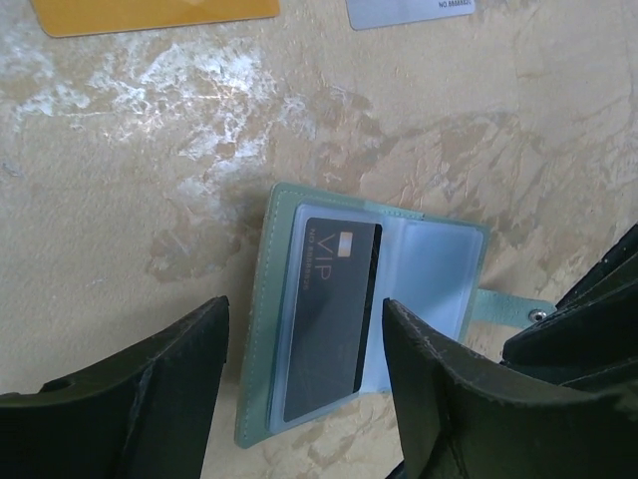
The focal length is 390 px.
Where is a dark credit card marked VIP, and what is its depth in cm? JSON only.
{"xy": [340, 254], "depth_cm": 16.8}
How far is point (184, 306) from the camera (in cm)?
16.0
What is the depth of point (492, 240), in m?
0.25
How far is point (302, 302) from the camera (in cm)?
15.7
